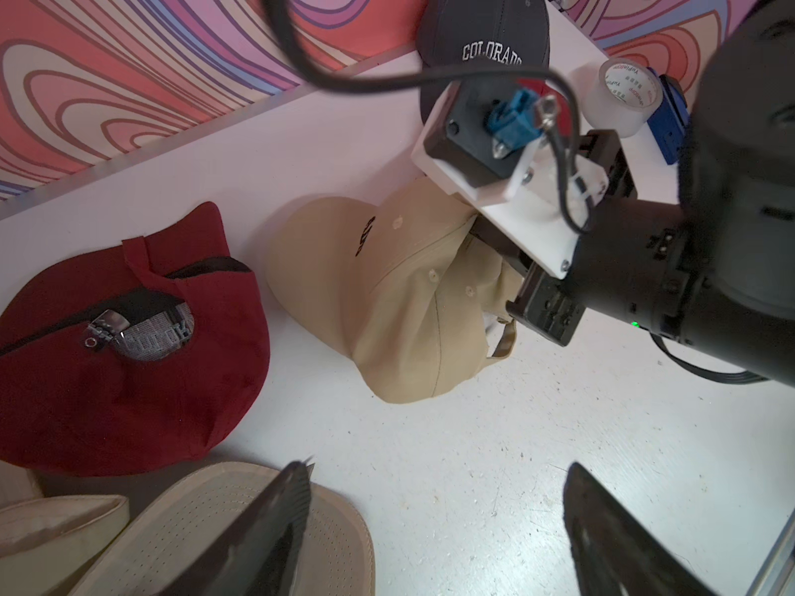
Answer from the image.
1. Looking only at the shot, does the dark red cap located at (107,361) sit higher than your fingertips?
Yes
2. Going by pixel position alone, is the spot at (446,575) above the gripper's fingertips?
No
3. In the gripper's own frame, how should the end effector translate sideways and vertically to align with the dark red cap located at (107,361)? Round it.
25 centimeters left; 8 centimeters down
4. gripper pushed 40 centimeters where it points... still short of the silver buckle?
No
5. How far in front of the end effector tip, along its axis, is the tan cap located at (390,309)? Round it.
14 centimeters
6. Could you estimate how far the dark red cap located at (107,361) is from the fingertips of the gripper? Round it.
30 centimeters
